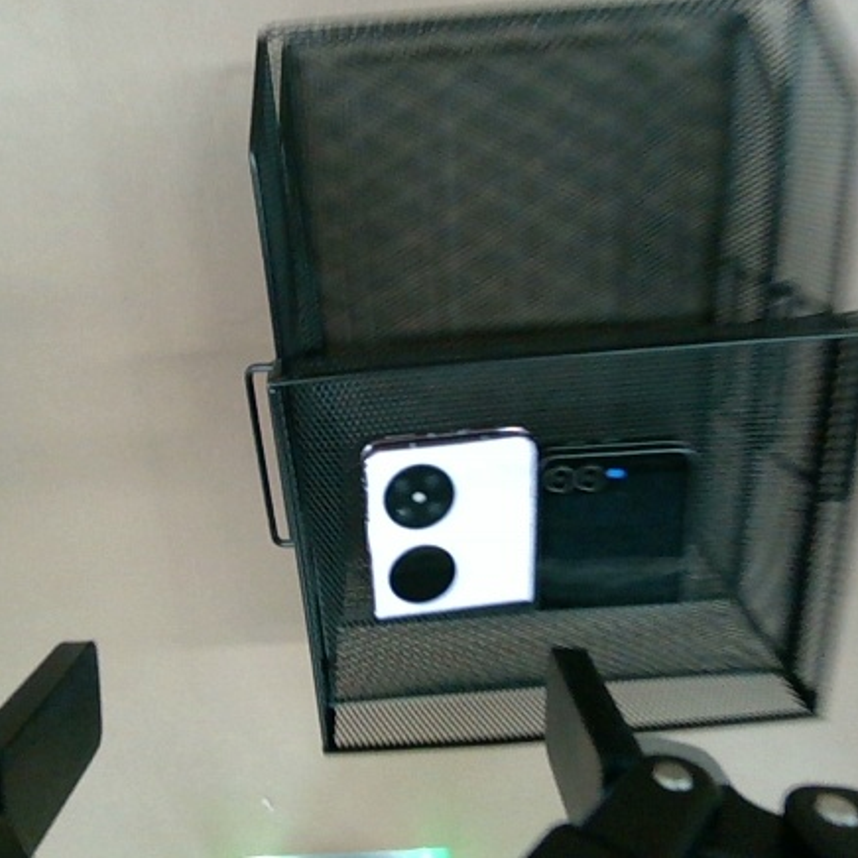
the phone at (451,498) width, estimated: 3.0 inches
